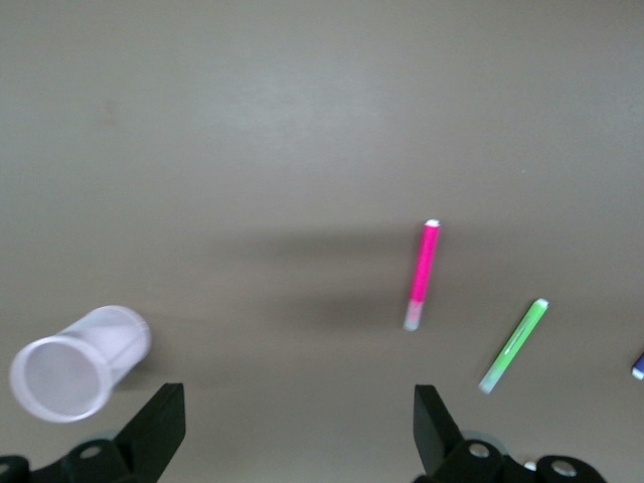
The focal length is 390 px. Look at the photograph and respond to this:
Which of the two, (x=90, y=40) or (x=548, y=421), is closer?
(x=90, y=40)

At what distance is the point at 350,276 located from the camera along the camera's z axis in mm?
455

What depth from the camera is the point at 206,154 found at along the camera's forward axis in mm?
426

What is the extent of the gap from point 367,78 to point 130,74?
0.25m

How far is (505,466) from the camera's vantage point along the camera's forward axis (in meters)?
0.10

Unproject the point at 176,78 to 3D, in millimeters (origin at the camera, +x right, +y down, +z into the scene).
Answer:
(-157, -177, 410)

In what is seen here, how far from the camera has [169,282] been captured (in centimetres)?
45.6

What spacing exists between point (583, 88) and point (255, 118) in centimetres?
35.3

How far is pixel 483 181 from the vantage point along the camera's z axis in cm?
43.3

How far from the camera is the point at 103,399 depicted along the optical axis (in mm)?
382

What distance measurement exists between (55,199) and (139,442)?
1.381 ft

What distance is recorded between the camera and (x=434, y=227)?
435 mm

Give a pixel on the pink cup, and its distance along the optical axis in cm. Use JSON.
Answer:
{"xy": [74, 361], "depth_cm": 43.7}

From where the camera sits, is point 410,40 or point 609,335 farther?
point 609,335

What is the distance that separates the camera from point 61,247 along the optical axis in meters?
0.45

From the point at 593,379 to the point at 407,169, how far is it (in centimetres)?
35.4

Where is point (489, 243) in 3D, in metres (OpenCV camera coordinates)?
(0.189, -0.003, 0.447)
